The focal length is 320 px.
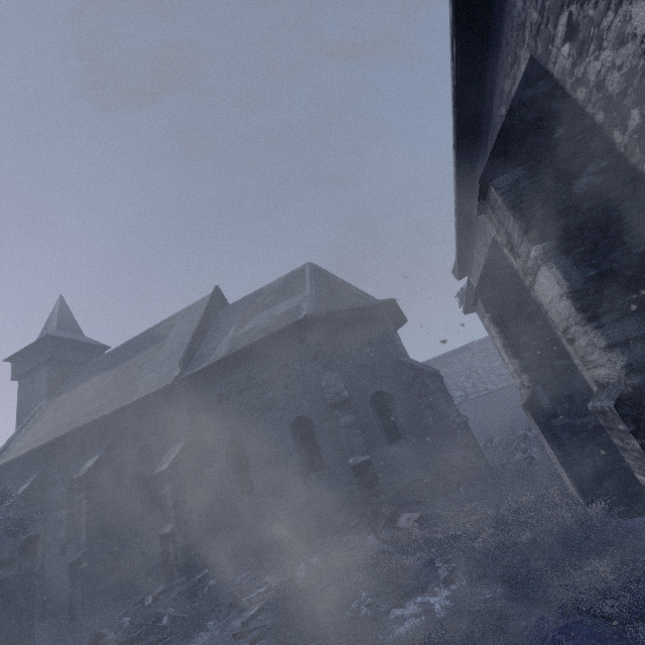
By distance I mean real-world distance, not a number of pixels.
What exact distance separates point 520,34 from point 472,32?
71cm

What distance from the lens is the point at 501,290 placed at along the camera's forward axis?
23.7ft

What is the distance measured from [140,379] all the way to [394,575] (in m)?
13.9

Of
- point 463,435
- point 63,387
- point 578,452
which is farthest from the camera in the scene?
point 63,387

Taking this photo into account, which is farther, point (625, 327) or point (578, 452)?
point (578, 452)

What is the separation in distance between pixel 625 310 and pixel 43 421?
24283 mm

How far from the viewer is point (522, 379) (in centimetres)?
671

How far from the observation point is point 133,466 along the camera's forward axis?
13281 millimetres

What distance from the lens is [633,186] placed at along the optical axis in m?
3.04

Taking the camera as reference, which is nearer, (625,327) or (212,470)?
(625,327)

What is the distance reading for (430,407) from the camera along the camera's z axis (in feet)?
37.4

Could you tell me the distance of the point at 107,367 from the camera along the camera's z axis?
63.7 feet

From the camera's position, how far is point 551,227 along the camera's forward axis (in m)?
3.22

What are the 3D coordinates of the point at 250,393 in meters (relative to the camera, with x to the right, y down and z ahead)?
(-2.78, 2.74, 12.44)

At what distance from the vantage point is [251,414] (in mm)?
12203

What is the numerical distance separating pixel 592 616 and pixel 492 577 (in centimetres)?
174

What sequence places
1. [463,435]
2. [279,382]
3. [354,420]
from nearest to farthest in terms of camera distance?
[354,420] < [463,435] < [279,382]

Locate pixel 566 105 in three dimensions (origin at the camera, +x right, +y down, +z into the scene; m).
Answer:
(2.57, -2.29, 3.39)

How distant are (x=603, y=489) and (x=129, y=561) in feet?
50.0

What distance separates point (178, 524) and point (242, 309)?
9495mm

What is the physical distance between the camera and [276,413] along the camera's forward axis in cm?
1183

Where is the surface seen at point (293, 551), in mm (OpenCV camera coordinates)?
(-841, 6709, 9438)

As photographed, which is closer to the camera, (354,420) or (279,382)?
(354,420)
